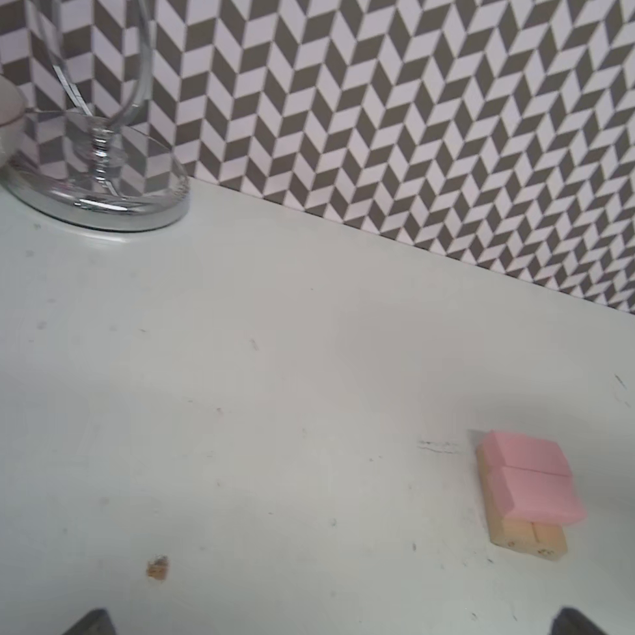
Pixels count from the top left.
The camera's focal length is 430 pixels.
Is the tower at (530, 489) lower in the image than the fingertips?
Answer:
Nope.
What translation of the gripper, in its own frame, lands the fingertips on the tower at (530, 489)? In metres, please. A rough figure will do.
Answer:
You'd move 0.14 m right, 0.10 m down and 0.17 m forward.
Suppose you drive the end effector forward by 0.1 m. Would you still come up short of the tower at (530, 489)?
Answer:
yep
